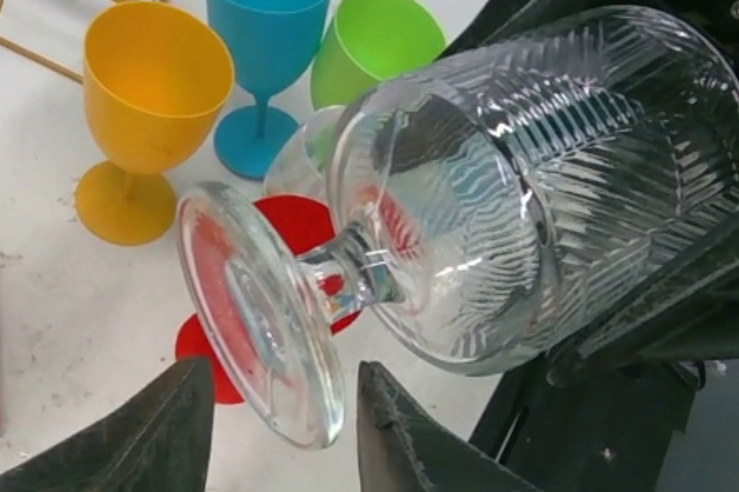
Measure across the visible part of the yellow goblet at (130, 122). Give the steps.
Physical size ≈ 7.2 cm
Endpoints: (87, 120), (210, 127)
Apparent size = √((210 − 87)² + (127 − 120)²) = 123 px
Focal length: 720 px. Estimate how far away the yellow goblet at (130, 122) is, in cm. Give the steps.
Depth = focal length × physical size / apparent size = 720 × 7.2 / 123 = 42.1 cm
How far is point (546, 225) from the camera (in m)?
0.134
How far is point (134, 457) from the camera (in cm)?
9.1
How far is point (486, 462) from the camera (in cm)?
9.2
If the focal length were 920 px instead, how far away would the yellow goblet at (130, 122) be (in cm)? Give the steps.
Depth = focal length × physical size / apparent size = 920 × 7.2 / 123 = 53.9 cm
